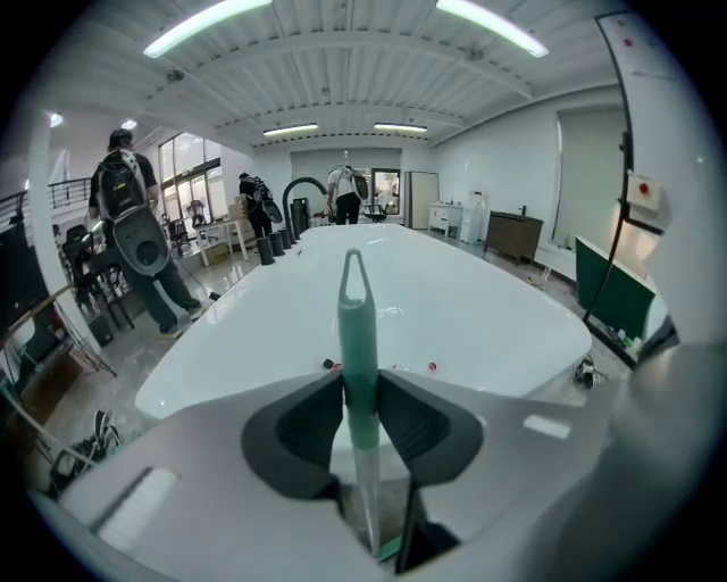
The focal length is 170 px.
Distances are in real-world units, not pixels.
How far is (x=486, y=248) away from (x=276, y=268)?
10.817 feet

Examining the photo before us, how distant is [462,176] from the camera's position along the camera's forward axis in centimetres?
328.2

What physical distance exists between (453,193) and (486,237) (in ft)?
6.494

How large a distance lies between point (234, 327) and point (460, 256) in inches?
25.35

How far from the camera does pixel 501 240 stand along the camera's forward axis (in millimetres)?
2234

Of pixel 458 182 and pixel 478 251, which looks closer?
pixel 478 251

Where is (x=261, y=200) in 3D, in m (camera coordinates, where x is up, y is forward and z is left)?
(1.471, 2.332, 1.616)

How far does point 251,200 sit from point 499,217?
4049mm

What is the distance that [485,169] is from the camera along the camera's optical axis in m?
2.596

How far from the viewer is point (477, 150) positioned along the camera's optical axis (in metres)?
2.610

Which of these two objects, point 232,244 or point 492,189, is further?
point 232,244

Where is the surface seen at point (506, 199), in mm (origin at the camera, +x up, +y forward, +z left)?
(1682, 2347, -2596)

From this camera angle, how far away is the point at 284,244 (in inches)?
25.50

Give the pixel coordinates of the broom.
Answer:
(354, 323)

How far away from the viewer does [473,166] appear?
2.892m

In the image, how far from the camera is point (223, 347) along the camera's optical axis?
19.3 cm

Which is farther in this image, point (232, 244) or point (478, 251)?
point (232, 244)

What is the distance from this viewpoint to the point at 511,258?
2332 mm
